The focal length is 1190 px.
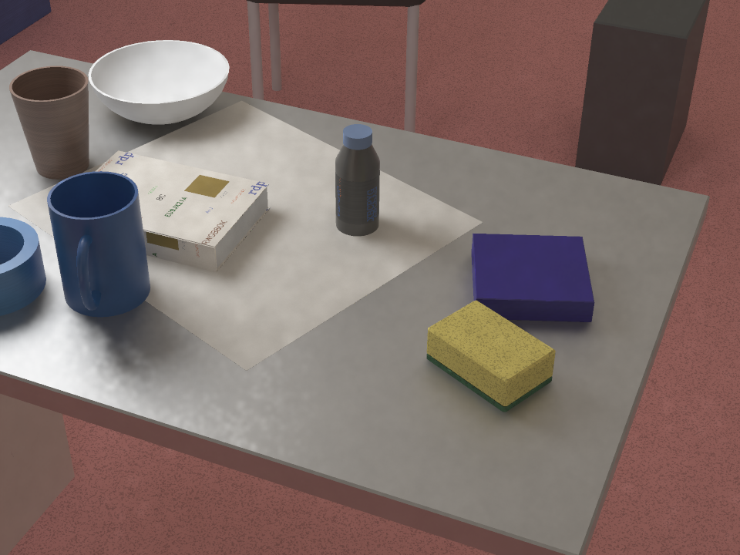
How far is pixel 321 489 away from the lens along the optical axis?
99.0 cm

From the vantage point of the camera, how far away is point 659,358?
2.435 m

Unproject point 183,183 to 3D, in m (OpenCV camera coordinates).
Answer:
(-0.202, -0.102, 1.281)

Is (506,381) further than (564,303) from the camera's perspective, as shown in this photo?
No

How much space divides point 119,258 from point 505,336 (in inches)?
14.43

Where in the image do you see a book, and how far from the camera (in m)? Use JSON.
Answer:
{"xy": [191, 209], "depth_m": 1.240}

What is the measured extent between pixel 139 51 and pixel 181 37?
86.32 inches

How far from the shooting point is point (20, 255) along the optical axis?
45.00 inches

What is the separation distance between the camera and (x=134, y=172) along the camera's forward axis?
4.258 ft

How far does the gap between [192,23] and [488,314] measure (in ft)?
9.293

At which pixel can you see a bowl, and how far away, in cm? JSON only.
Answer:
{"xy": [159, 80], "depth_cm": 151.5}

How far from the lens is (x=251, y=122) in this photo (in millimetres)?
1452

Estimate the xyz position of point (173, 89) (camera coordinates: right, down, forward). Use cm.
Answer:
(-24.9, -23.8, 150.9)

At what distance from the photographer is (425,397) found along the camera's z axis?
41.59 inches

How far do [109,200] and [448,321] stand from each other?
1.160ft

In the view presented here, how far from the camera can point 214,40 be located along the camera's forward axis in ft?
11.879

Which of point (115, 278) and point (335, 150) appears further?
point (335, 150)

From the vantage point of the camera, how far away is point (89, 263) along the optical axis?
43.55 inches
